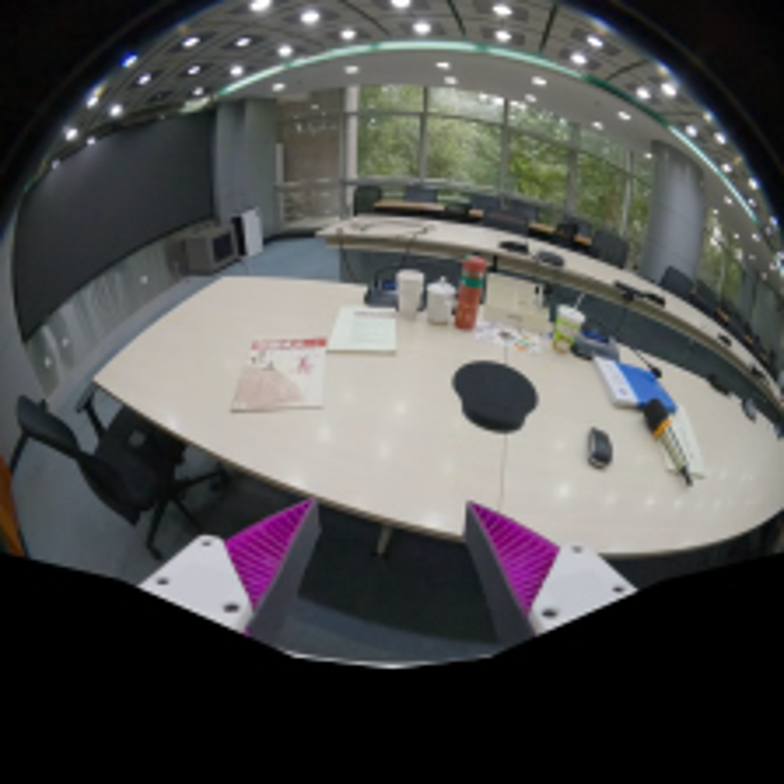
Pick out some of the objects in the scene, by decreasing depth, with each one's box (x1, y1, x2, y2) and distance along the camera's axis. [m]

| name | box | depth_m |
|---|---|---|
| black office chair | [402, 186, 438, 203] | 3.844 |
| black office chair | [354, 186, 382, 217] | 3.749 |
| black office chair | [508, 200, 539, 224] | 3.726 |
| black office chair | [444, 203, 472, 224] | 2.665 |
| black office chair | [550, 224, 578, 248] | 2.504 |
| black office chair | [480, 210, 528, 238] | 2.461 |
| black office chair | [588, 228, 630, 270] | 2.456 |
| white paper notebook | [329, 304, 396, 354] | 0.862 |
| white mug | [427, 276, 455, 326] | 0.858 |
| white cup | [396, 270, 424, 318] | 0.852 |
| red bottle | [455, 256, 486, 329] | 0.794 |
| white cup | [553, 304, 584, 354] | 0.760 |
| magazine | [231, 340, 326, 413] | 0.717 |
| blue folder | [620, 364, 676, 413] | 0.698 |

